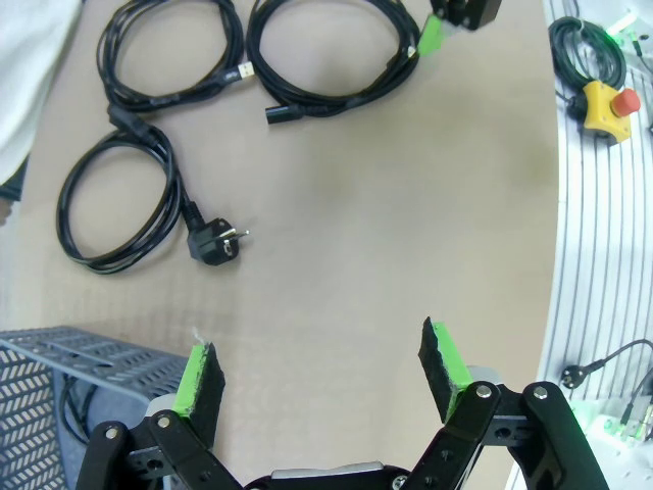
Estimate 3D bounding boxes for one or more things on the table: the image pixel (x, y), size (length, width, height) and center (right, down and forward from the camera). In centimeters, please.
1. black power cable: [215, 242]; [19.3, 16.3, 3.4]; [-19.1, -2.2, 31.3] cm

